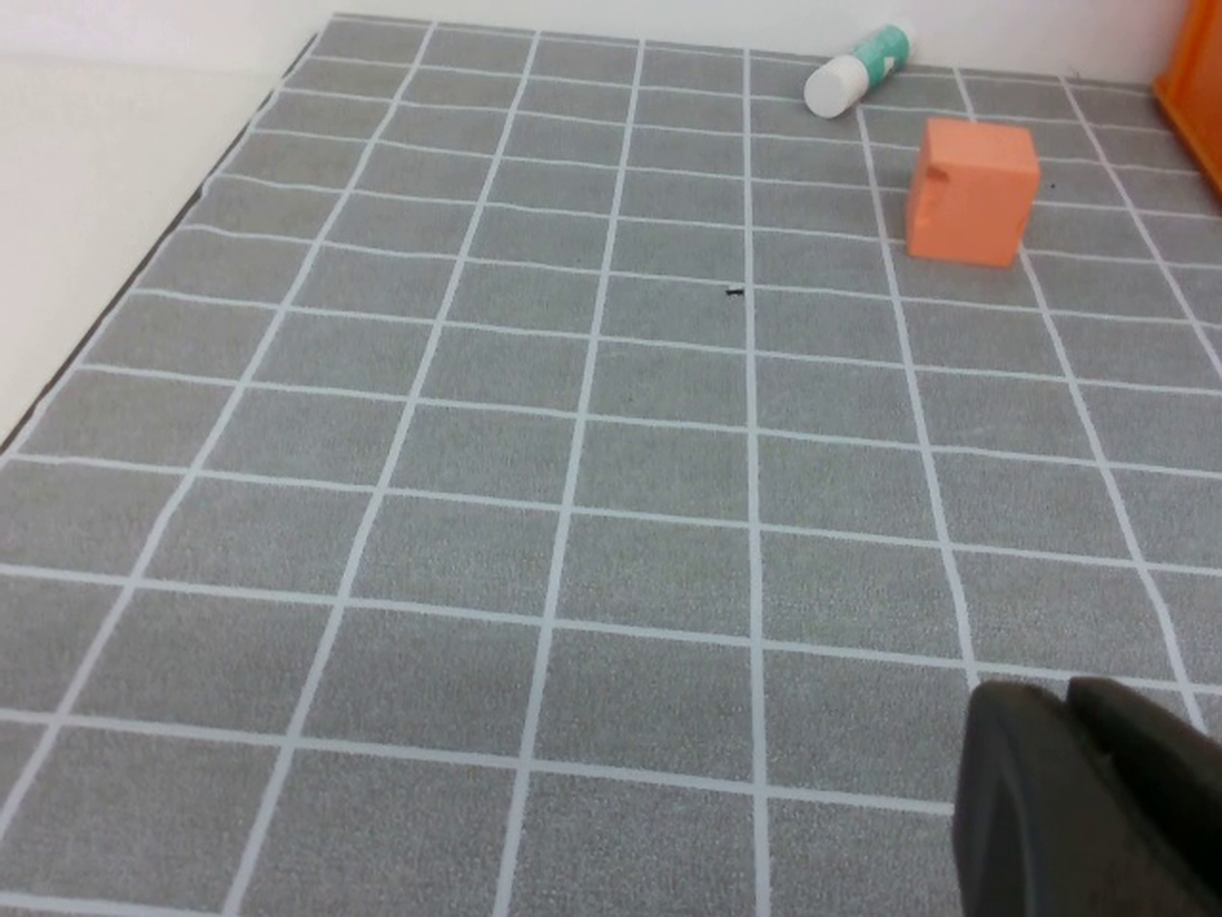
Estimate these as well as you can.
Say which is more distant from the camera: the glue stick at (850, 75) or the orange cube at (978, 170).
The glue stick.
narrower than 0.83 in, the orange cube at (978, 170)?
Nope.
